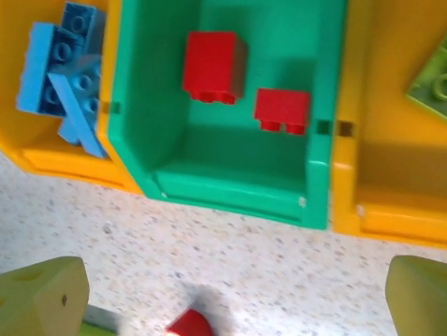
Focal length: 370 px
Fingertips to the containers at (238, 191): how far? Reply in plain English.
My estimate: 11.9 centimetres.
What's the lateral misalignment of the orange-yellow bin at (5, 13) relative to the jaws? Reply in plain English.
Best guess: 16.1 centimetres to the left.
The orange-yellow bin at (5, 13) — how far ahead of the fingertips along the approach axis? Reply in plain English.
The orange-yellow bin at (5, 13) is 20.0 centimetres ahead.
